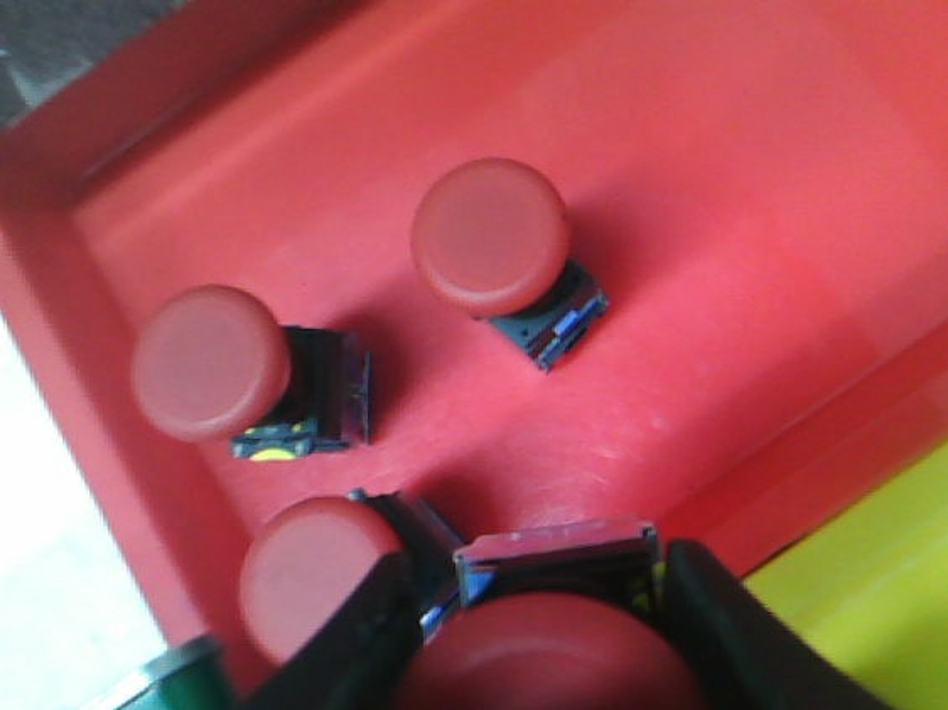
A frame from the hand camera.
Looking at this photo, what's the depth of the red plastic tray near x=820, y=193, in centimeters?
25.9
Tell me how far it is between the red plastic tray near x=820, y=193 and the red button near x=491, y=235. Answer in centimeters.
12.0
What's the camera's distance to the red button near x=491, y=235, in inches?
7.7
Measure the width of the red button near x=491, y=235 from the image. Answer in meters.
0.037
